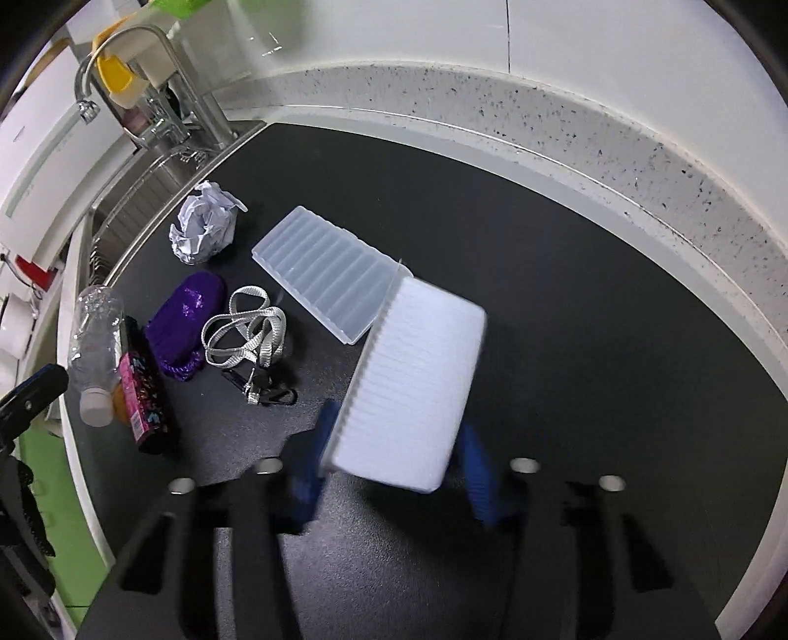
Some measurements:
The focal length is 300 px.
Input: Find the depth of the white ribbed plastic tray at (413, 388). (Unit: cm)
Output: 9.4 cm
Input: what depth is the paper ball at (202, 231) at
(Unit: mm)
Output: 179 mm
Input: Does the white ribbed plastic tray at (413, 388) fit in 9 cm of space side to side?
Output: yep
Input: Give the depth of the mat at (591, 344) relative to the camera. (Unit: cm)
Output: 13.1 cm
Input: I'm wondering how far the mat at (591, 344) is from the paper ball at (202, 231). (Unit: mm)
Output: 258 mm
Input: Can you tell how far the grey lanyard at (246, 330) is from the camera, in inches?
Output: 6.7 in
